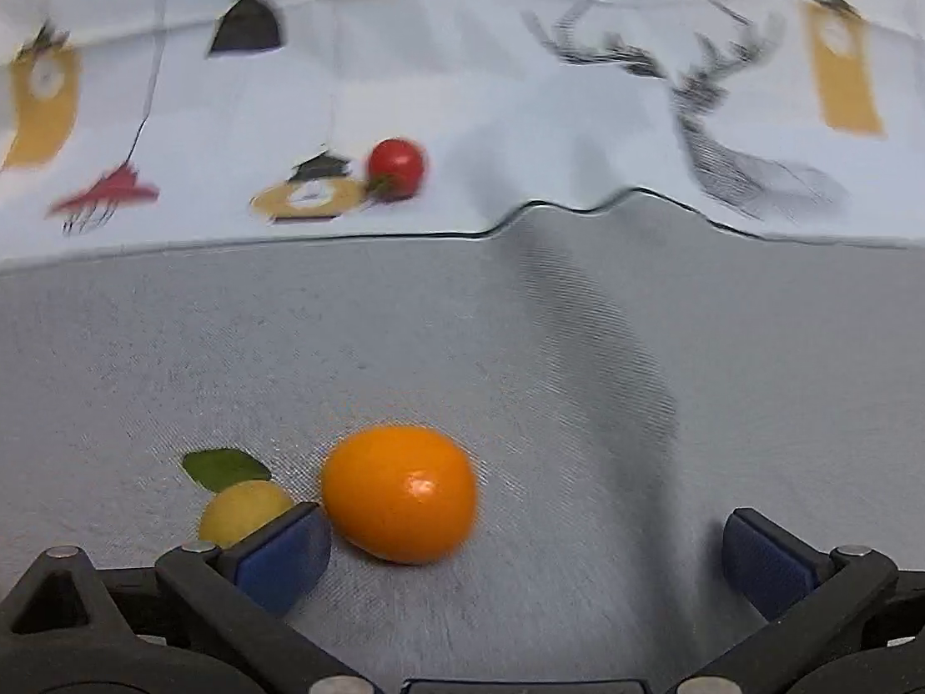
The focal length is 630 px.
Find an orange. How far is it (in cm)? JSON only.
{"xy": [396, 485], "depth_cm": 14.7}
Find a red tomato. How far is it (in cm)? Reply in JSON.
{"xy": [396, 166], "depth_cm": 28.8}
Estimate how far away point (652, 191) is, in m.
0.287
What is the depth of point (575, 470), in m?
0.174
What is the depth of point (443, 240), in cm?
26.7
